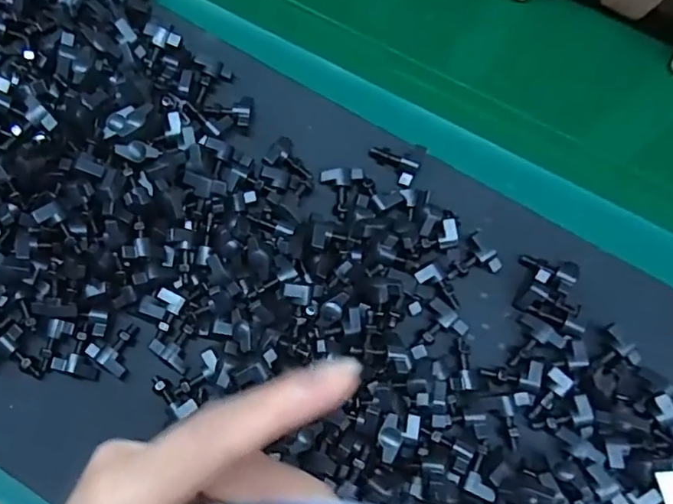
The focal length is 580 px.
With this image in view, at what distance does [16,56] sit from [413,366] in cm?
29.9

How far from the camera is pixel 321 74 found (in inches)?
15.99

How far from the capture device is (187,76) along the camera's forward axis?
36.9 centimetres

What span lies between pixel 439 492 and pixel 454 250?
5.61 inches

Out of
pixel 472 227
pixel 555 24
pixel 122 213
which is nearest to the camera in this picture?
pixel 122 213

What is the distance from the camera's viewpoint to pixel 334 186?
1.225 ft

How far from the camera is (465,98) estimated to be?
550 mm

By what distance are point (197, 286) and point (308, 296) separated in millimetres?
66

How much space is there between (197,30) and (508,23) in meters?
0.252

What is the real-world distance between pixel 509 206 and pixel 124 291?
244 millimetres

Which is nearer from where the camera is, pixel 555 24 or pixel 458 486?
pixel 458 486

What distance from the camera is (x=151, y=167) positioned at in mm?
328

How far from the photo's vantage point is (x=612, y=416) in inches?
13.79

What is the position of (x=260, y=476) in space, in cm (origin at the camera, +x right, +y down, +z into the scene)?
(-2.2, 6.5, 16.0)

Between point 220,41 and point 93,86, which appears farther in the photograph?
point 220,41

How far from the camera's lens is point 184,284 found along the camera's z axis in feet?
1.075

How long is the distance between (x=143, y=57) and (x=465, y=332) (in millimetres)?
262

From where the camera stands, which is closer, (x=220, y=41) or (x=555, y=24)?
(x=220, y=41)

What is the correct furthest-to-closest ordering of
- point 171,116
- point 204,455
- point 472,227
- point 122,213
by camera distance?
point 472,227 → point 171,116 → point 122,213 → point 204,455

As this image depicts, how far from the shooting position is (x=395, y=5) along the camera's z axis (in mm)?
510

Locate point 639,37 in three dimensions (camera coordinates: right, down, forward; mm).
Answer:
(207, -150, 482)

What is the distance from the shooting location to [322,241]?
337 millimetres

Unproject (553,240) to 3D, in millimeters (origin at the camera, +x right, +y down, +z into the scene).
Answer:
(128, -5, 393)
